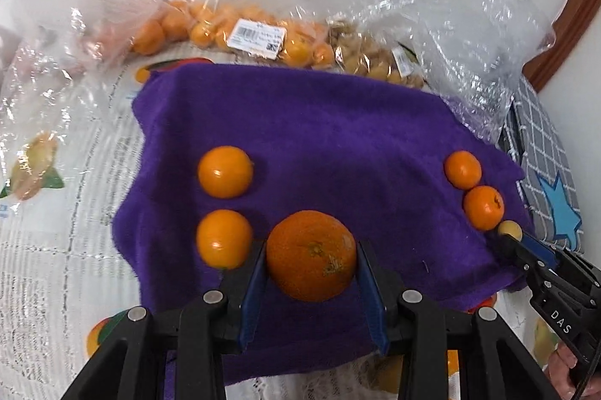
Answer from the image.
[request] The purple fleece towel or the large round orange: which one is farther away from the camera?
[reply] The purple fleece towel
[request] What's the actual width across the large round orange?
[reply] 3.8 cm
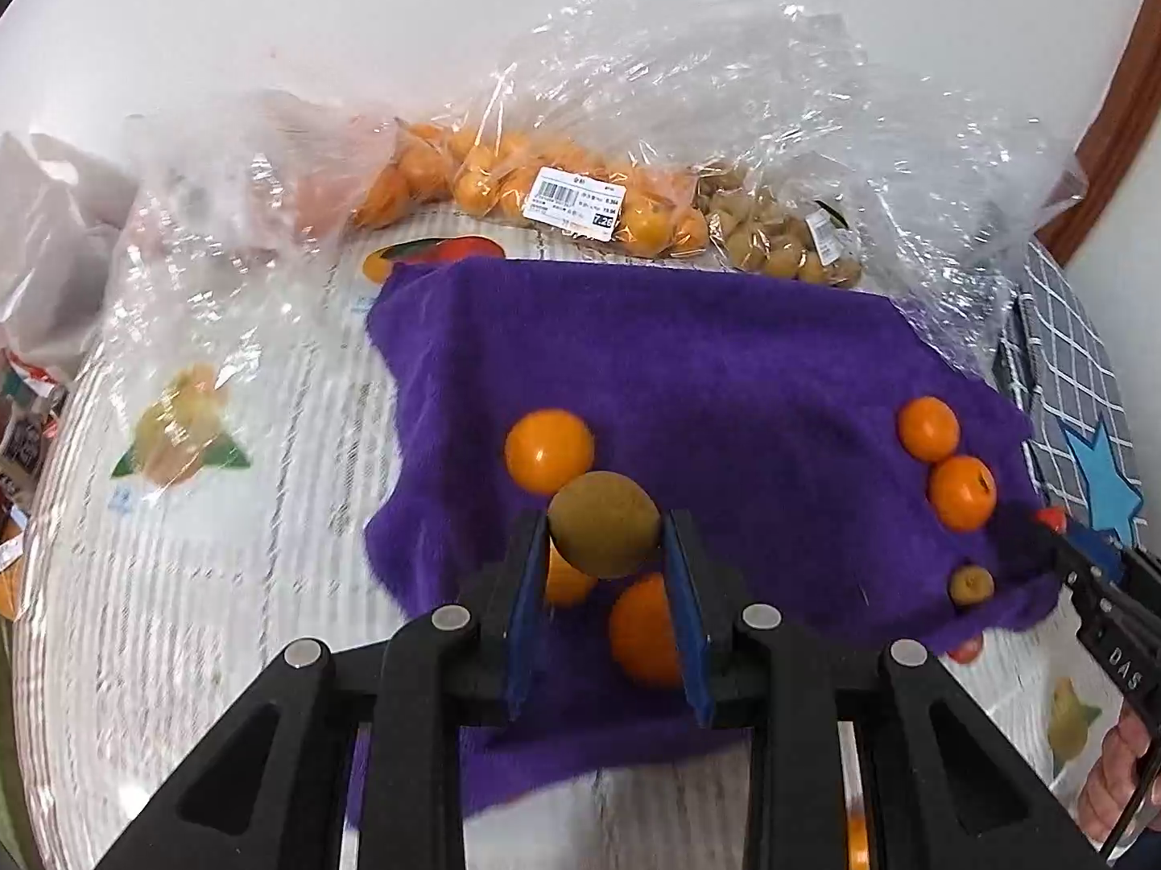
[request] The round brown-green fruit @ (604, 525) or the purple towel: which one is farther away from the camera?
[reply] The purple towel
[request] What's the actual width across the round brown-green fruit @ (604, 525)?
[reply] 2.6 cm
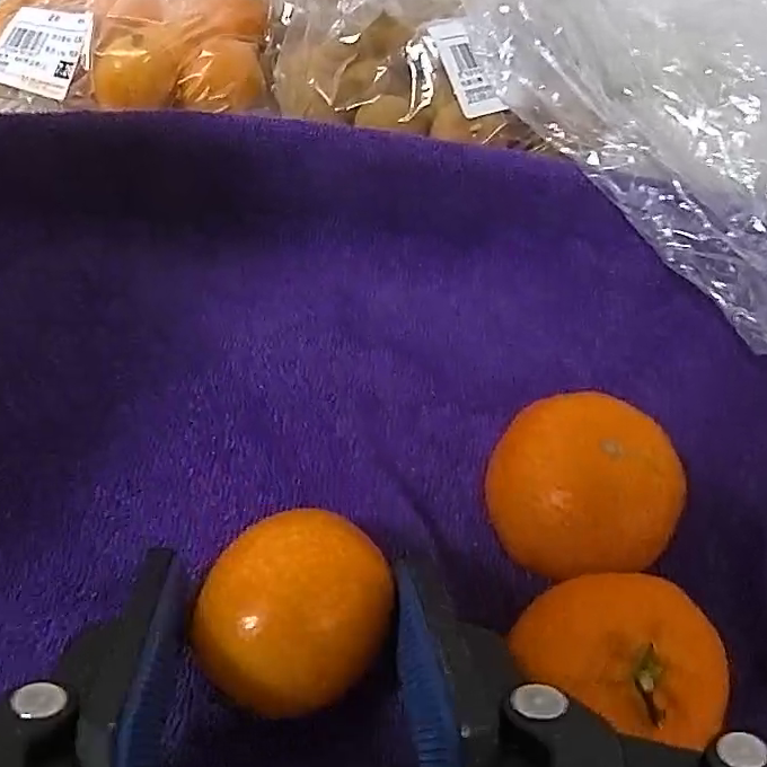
[request] What's the actual width across the small mandarin?
[reply] 3.5 cm
